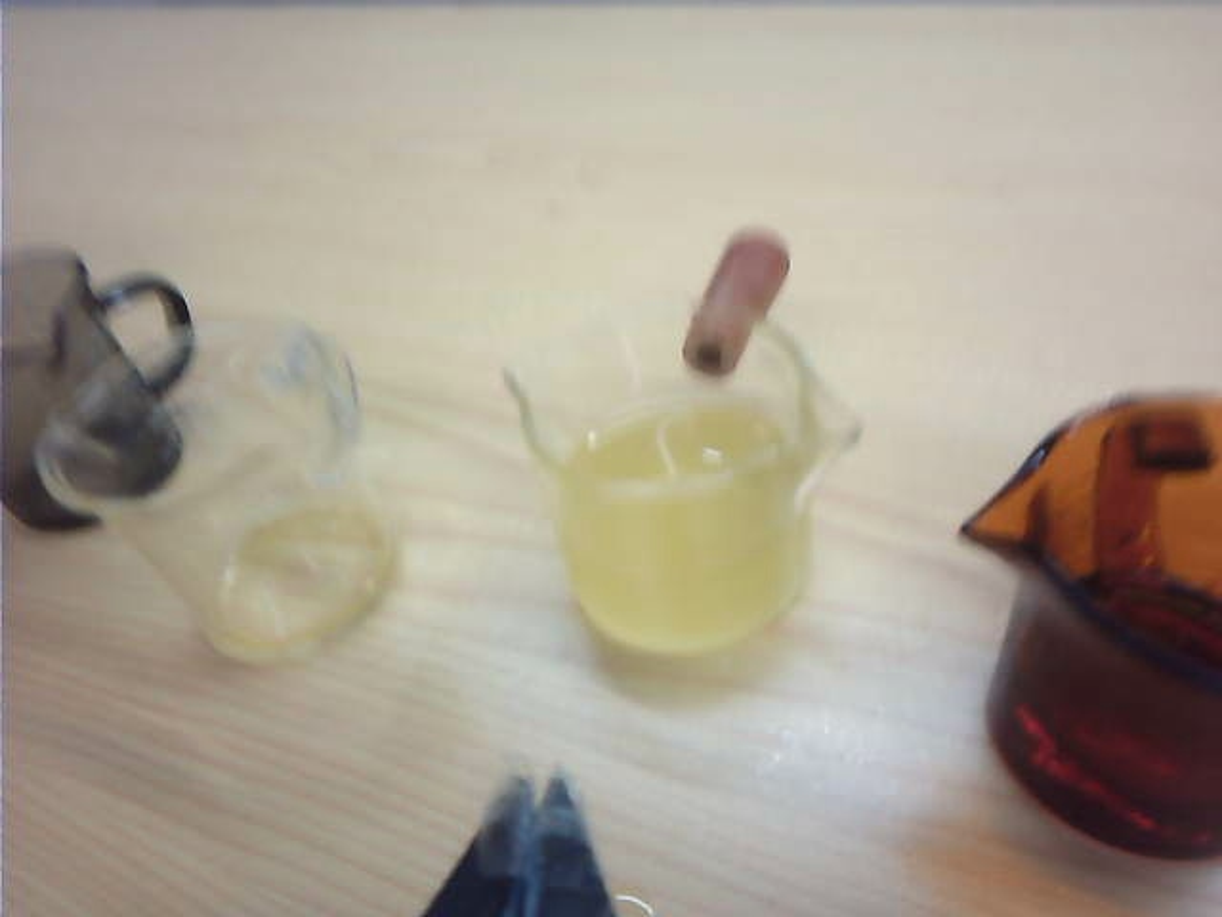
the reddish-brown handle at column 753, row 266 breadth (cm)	1.5
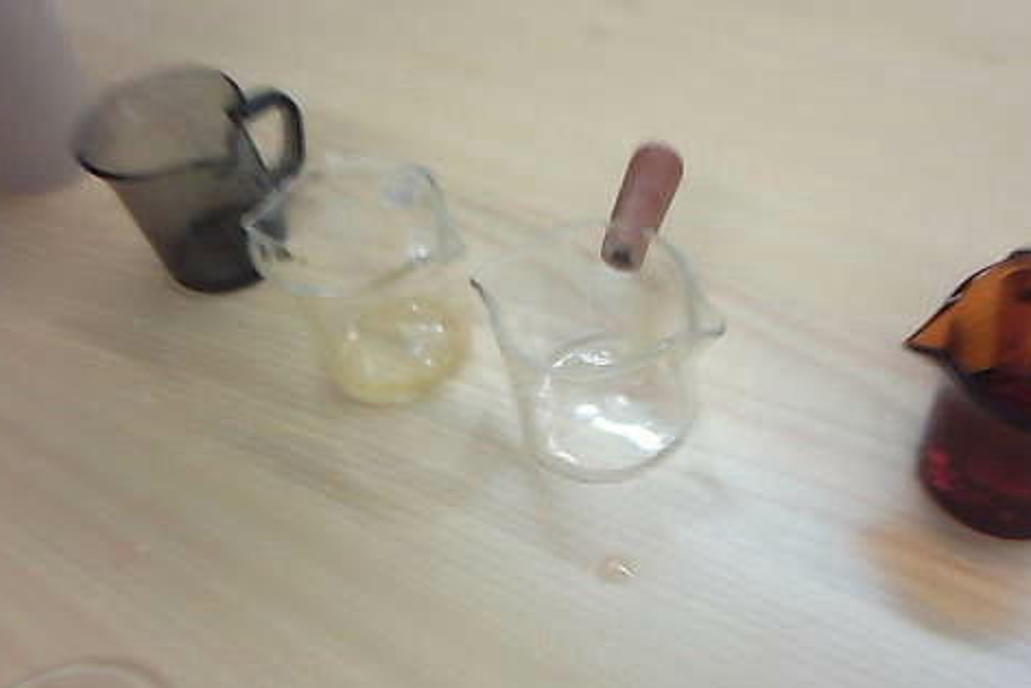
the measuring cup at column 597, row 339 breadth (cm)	7.5
